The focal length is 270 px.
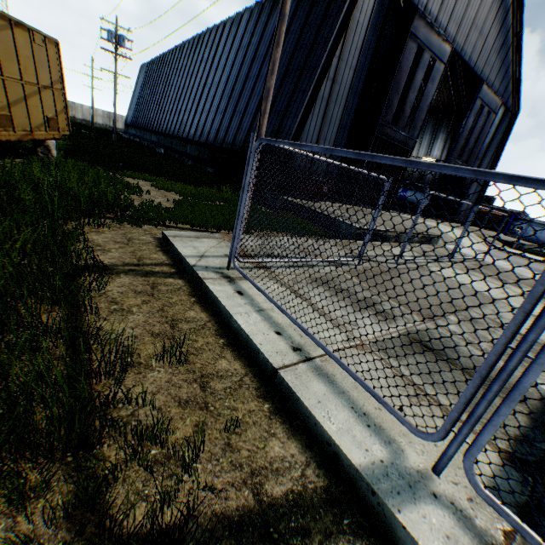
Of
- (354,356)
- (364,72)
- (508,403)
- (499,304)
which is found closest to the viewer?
(508,403)

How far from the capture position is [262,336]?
128 inches

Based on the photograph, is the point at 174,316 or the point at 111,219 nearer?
the point at 174,316

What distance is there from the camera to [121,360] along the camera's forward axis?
2441 millimetres

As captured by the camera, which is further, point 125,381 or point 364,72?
point 364,72

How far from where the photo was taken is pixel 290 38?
1495cm

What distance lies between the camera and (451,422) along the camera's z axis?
2.02 m

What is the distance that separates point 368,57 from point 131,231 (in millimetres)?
15534

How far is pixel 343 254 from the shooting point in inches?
306

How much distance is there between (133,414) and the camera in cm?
218

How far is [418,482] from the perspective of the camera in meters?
2.03

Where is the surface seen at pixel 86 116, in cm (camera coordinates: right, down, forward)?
(-3916, -3288, 5734)

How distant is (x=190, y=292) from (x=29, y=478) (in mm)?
2681

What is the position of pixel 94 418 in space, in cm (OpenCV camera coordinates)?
(-118, 97, 181)

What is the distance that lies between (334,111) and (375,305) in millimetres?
13371

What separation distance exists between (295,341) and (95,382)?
6.71ft

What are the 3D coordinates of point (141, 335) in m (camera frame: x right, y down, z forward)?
(-1.45, 0.71, 3.03)

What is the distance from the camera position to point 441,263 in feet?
32.3

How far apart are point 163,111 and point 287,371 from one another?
118ft

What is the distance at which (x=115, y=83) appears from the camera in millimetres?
23594

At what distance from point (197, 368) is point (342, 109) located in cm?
1616

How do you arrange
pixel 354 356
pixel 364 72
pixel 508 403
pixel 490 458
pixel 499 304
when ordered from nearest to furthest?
pixel 508 403 → pixel 490 458 → pixel 354 356 → pixel 499 304 → pixel 364 72
